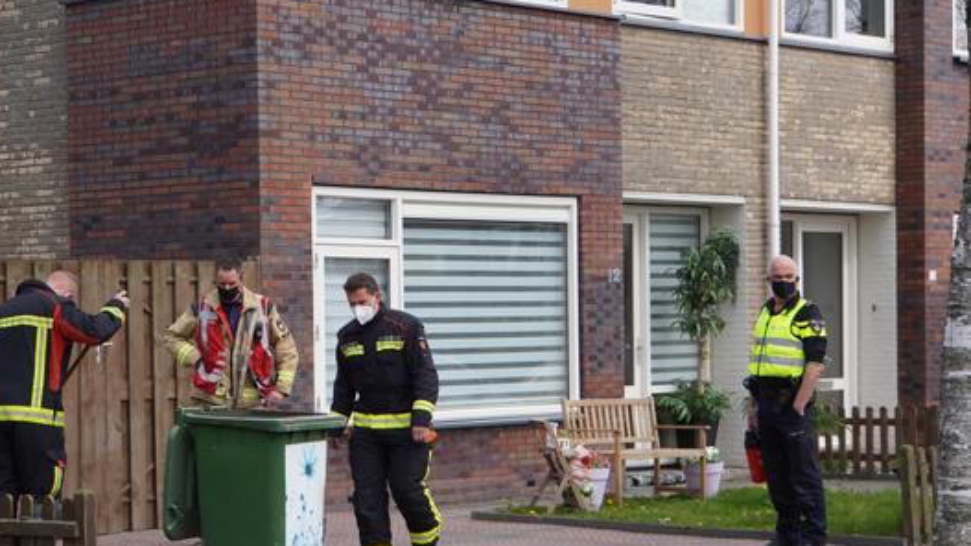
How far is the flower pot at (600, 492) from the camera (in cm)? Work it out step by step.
Edges: (600, 467), (597, 511)
Actual span ≈ 34.1 cm
Span in the image = sqrt((600 - 597)^2 + (511 - 467)^2) = 44 px
Focal length ≈ 2110 px
Distance = focal length * actual span / span in the image = 2110 * 34.1 / 44 = 1635.2 cm
